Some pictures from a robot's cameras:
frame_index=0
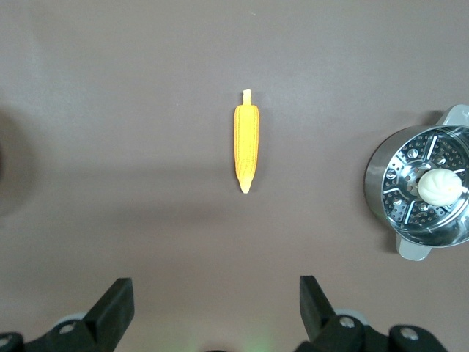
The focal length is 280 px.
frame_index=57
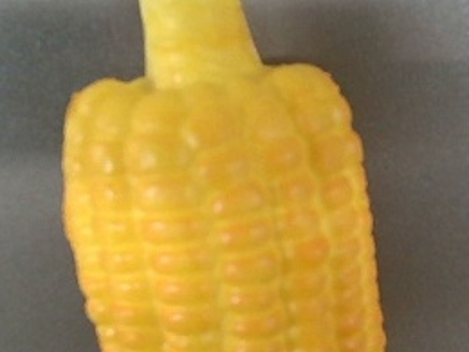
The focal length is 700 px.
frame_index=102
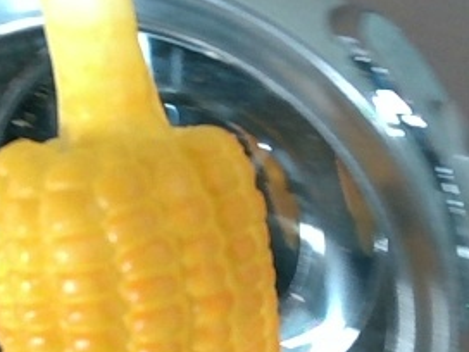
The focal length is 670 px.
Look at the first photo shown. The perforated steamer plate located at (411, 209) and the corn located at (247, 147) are 38.7 cm apart.
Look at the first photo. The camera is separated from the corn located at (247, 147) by 56.4 cm.
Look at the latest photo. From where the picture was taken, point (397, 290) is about 20.9 cm away.
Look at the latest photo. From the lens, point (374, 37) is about 23.6 cm away.
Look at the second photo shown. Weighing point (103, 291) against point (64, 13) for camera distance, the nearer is point (103, 291).
